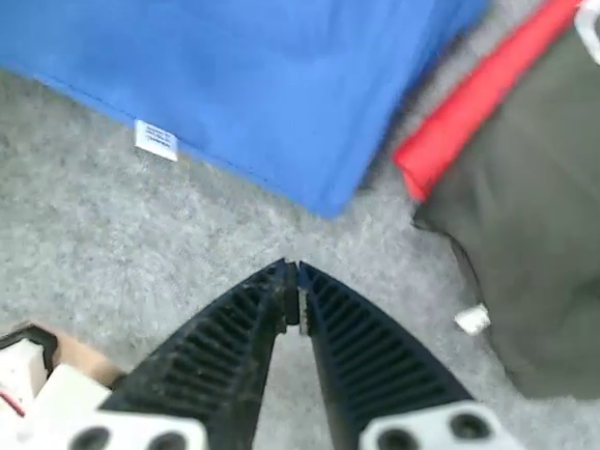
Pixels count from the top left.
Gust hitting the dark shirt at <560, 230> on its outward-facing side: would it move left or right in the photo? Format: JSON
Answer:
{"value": "left"}
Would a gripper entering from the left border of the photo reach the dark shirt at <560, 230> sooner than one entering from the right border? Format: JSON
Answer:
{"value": "no"}
